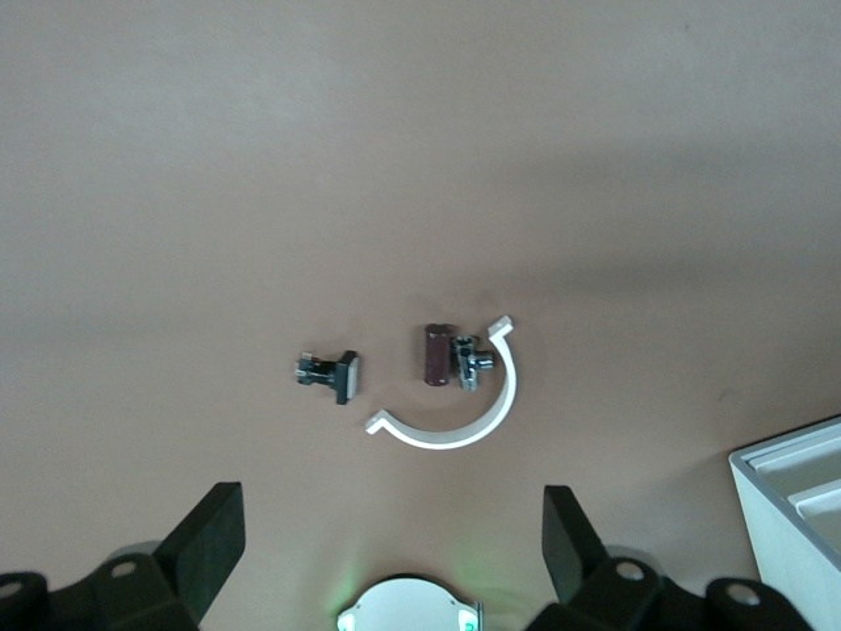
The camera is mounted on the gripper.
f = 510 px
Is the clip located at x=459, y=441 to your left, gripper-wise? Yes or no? no
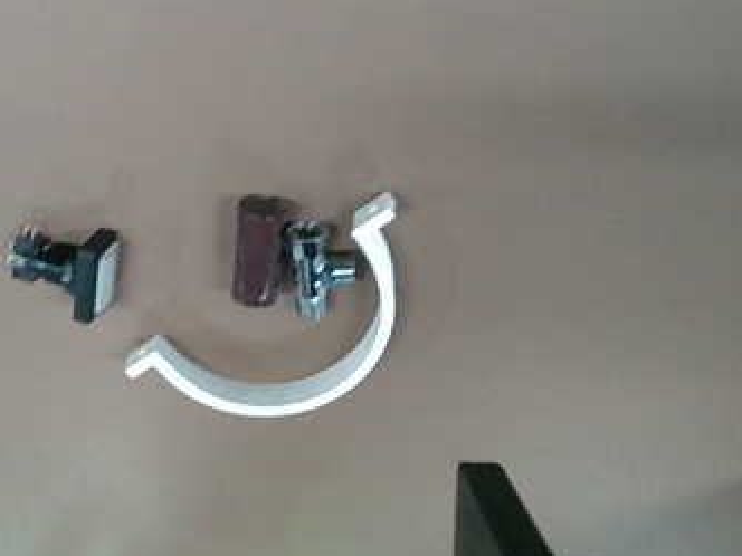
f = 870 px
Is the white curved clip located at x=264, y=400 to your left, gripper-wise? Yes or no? no
